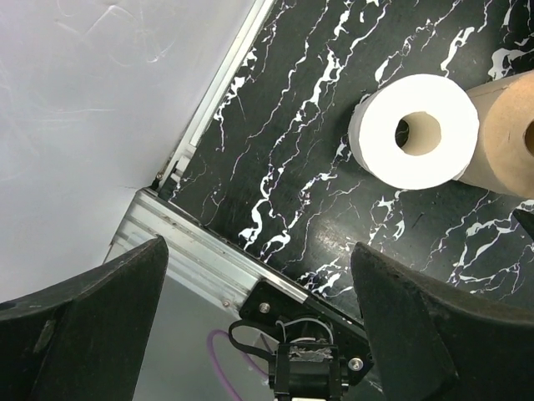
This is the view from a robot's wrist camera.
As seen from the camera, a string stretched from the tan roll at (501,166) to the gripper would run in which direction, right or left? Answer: left
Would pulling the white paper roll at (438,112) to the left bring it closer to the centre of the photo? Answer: yes
